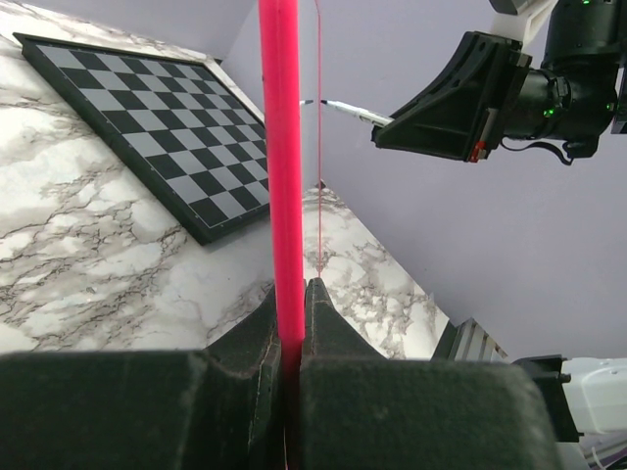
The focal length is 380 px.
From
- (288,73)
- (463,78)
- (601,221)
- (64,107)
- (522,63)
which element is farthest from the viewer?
(601,221)

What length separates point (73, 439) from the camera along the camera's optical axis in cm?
3.0

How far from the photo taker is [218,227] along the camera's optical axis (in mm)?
409

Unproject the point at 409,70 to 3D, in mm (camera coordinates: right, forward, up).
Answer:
(163, 665, 296)

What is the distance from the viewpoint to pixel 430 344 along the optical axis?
574 mm

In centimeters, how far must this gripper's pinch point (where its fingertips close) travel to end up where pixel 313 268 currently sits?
36.1

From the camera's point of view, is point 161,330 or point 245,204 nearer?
point 161,330

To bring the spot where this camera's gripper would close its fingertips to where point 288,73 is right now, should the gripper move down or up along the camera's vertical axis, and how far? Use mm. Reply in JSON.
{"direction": "up", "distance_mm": 45}

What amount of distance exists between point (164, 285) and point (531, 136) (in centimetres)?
35.8

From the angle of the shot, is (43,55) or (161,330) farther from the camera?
(43,55)

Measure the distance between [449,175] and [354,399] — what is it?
2.275 ft

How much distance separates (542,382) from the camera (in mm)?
368

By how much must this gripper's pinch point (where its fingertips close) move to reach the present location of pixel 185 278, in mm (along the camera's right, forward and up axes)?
(-117, 213, -18)

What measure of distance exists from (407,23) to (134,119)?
0.482m

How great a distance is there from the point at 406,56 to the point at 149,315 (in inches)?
23.43

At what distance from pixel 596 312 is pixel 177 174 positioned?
666mm

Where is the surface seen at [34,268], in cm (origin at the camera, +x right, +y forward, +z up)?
(-20.7, 27.9, -2.1)

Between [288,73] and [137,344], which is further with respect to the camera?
[137,344]

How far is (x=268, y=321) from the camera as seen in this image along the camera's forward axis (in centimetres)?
9.9

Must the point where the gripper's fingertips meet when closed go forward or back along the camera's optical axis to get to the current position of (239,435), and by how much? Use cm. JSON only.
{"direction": "back", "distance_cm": 9.4}

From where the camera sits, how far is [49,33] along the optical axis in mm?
486

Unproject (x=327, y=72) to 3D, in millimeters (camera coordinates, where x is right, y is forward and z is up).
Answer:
(22, 731, 319)

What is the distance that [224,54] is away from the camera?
0.826 meters

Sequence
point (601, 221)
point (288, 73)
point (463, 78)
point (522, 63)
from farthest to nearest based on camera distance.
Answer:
point (601, 221), point (463, 78), point (522, 63), point (288, 73)

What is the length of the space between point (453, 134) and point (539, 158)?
0.363 metres

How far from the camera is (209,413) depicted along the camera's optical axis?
42 millimetres

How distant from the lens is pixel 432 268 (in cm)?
71.8
